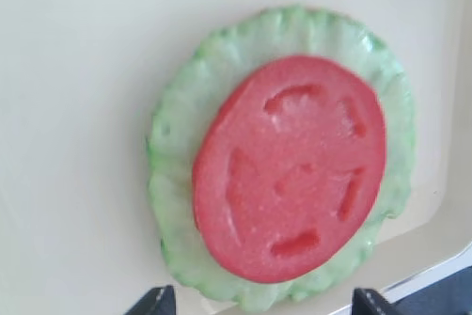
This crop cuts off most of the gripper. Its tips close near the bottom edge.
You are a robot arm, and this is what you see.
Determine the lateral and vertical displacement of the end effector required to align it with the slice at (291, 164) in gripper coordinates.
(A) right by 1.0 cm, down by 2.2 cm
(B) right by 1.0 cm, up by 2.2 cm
B

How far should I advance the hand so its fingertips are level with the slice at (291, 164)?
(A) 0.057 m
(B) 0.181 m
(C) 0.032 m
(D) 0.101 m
A

